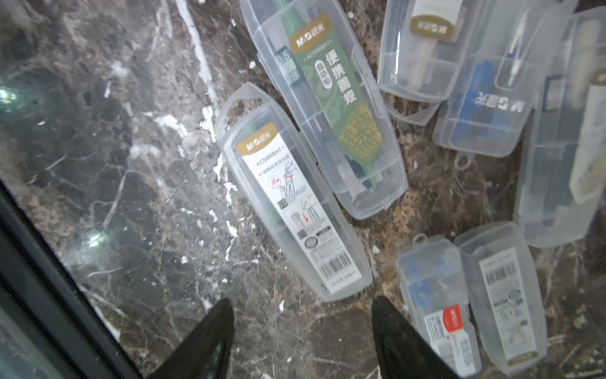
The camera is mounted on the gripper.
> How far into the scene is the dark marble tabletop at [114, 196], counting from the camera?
From the viewpoint of this photo, the dark marble tabletop at [114, 196] is 14 cm away.
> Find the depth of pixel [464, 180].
The estimated depth of pixel [464, 180] from the camera is 15 cm.
